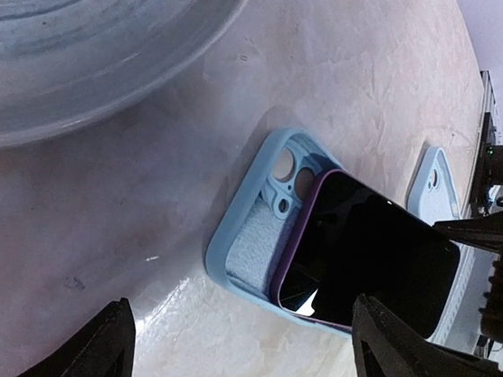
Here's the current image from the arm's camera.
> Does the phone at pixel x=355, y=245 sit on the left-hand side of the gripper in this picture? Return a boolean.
False
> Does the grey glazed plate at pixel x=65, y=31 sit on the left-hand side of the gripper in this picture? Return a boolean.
True
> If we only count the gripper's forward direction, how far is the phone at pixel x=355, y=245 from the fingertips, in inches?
About 2.0 inches along the axis.
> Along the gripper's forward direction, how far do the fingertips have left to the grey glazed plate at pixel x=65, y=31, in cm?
The grey glazed plate at pixel x=65, y=31 is 2.8 centimeters ahead.
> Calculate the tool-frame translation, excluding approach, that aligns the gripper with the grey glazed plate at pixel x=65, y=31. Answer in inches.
The alignment correction needed for the grey glazed plate at pixel x=65, y=31 in the gripper frame is 2.1 inches to the left and 3.4 inches up.
